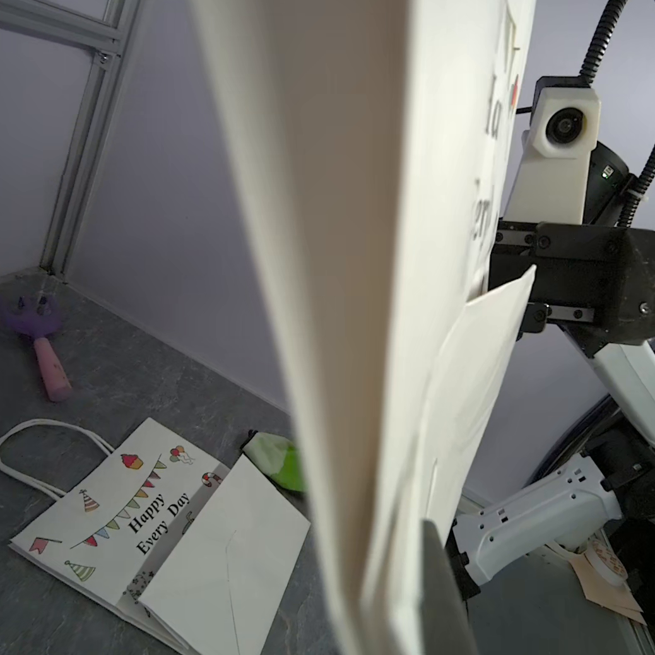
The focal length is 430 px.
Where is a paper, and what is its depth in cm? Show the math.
Location: (216, 590)
Opposite edges: (189, 645), (292, 506)
Size in pixels = √((292 - 189)² + (645 - 506)²) = 173 px
Real size ≈ 19.7 cm
Distance from the camera = focal length × real size / size in pixels = 430 × 19.7 / 173 = 49.0 cm
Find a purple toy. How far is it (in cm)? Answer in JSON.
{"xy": [39, 322], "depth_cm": 61.9}
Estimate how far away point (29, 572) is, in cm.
41.1
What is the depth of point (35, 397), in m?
0.552
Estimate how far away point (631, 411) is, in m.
0.437
